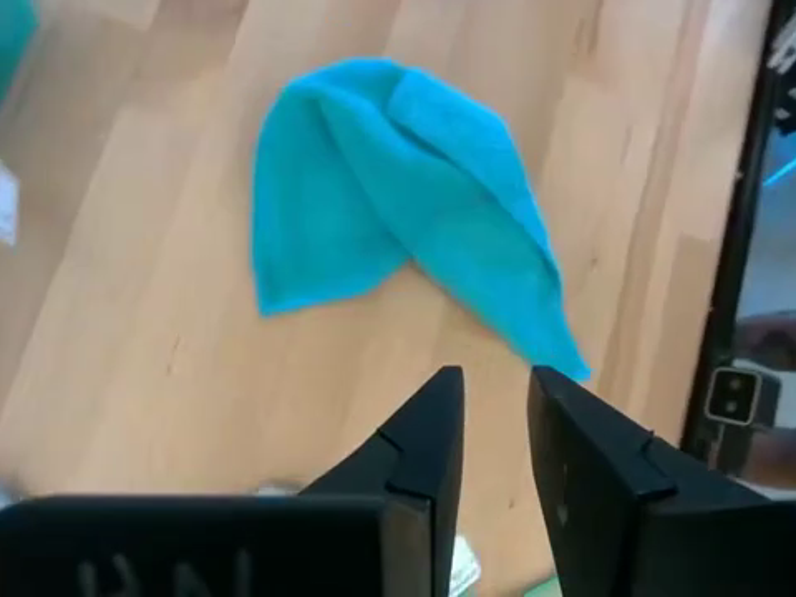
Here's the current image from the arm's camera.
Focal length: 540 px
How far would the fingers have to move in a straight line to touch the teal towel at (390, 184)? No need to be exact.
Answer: 0.27 metres
